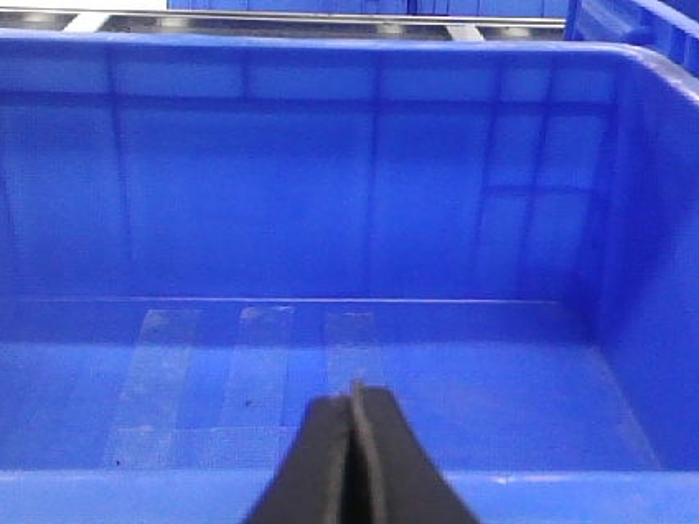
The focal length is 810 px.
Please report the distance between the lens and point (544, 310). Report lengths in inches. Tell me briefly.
From where the picture was taken, point (544, 310) is about 19.5 inches away.
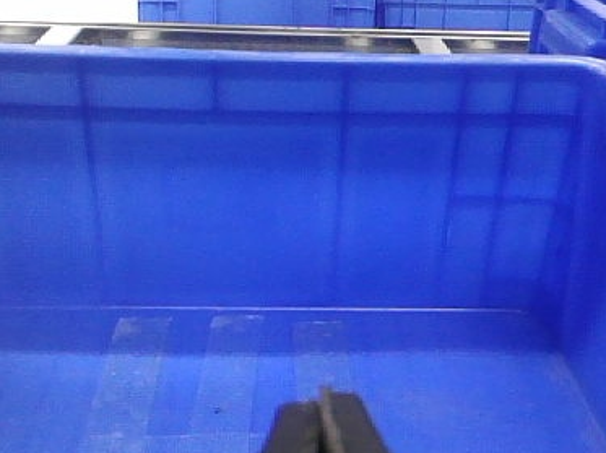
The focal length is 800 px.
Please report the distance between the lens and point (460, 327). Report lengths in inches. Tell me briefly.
From where the picture was taken, point (460, 327) is about 18.9 inches away.
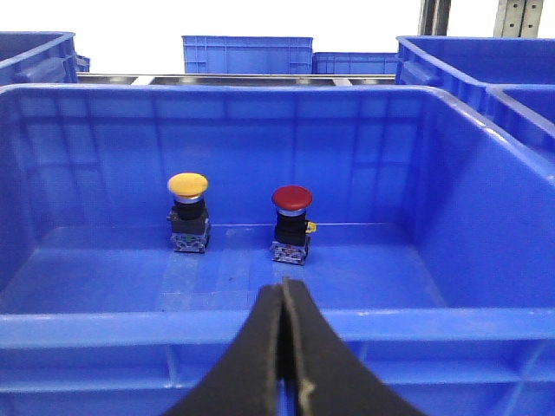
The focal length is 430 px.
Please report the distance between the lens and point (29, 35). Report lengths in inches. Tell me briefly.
From where the picture was taken, point (29, 35) is about 26.8 inches away.
